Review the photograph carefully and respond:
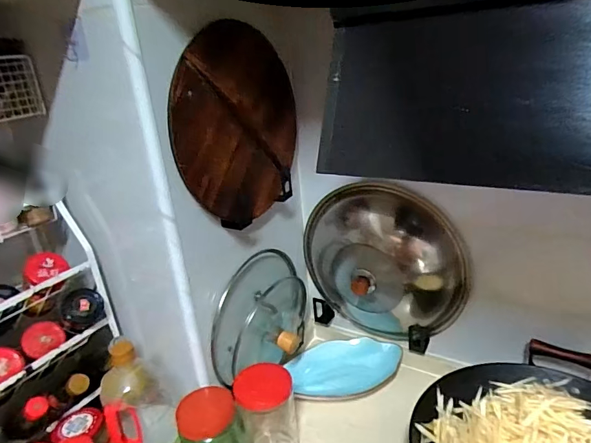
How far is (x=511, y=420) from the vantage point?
0.665 meters

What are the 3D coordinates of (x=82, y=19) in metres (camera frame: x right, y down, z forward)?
(-0.294, -0.280, 0.588)

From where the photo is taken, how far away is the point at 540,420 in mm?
655

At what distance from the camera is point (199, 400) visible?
76.3cm

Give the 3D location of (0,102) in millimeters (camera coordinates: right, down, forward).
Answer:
(-444, -180, 641)

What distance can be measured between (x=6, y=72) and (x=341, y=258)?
70.3cm

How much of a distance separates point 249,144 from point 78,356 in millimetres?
536

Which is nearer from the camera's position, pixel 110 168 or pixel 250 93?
pixel 250 93

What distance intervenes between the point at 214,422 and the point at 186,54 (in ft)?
1.994

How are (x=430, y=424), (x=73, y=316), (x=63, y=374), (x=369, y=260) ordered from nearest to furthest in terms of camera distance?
1. (x=430, y=424)
2. (x=73, y=316)
3. (x=63, y=374)
4. (x=369, y=260)

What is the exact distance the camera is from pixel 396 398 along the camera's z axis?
88.8 cm

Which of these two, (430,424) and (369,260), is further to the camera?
(369,260)

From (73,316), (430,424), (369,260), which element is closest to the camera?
(430,424)

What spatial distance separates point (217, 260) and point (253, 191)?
13.7cm

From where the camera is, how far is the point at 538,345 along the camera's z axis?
29.56 inches

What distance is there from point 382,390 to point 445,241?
0.358 m

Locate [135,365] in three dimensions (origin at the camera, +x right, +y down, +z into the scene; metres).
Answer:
(-0.245, 0.221, 0.652)

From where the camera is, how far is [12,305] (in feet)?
2.189

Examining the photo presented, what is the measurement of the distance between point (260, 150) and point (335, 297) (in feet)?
1.355

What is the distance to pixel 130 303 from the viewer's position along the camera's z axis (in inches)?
32.93

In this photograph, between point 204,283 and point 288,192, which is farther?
point 288,192

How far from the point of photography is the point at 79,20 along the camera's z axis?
0.585 metres

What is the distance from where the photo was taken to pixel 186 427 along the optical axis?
681 mm
